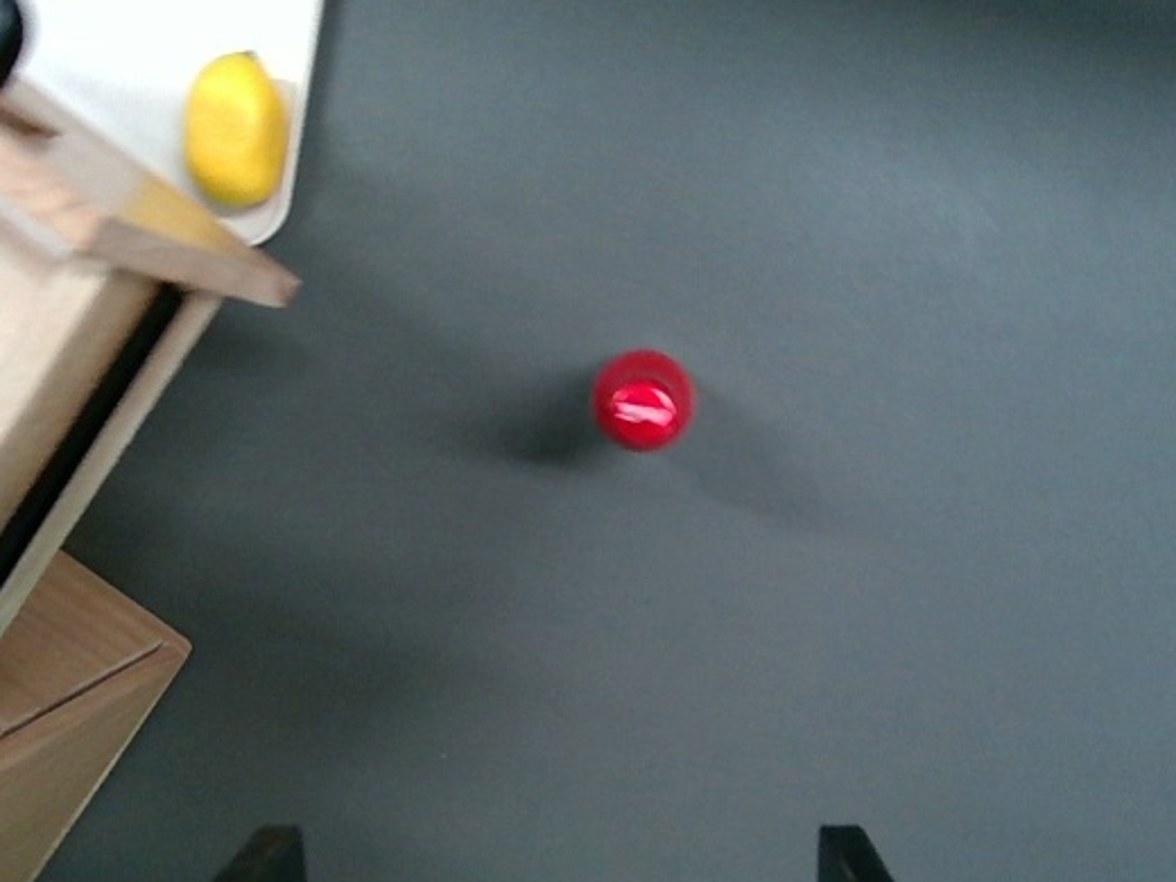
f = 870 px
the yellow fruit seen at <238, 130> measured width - 5.4 centimetres
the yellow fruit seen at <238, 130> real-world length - 8.2 centimetres
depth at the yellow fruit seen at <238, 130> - 48.2 centimetres
